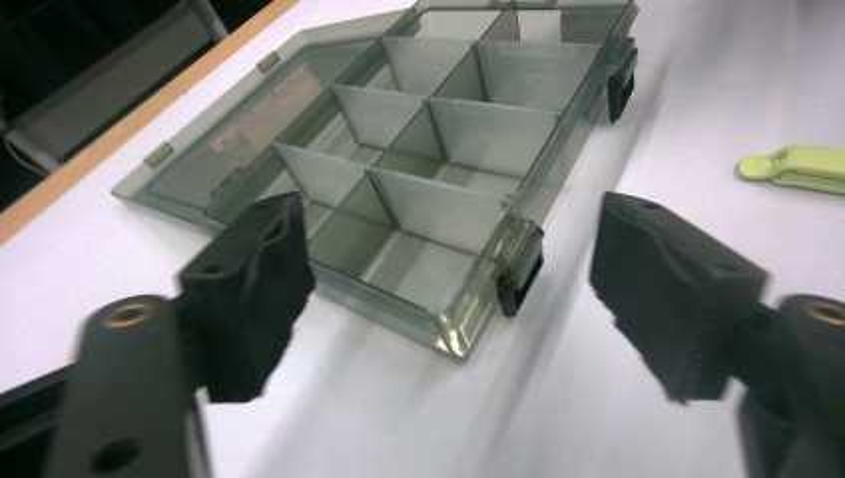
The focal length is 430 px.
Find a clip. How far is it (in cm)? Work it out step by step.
Position in the image: (796, 168)
Edges: (789, 185), (793, 145)
Span in pixels = √((793 - 789)² + (185 - 145)²) = 40 px
Real span ≈ 1.5 cm
Distance = focal length · real span / span in pixels = 430 · 1.5 / 40 = 16.1 cm
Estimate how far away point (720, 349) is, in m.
0.073
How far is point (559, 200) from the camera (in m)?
0.198
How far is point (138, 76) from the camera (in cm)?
153.5
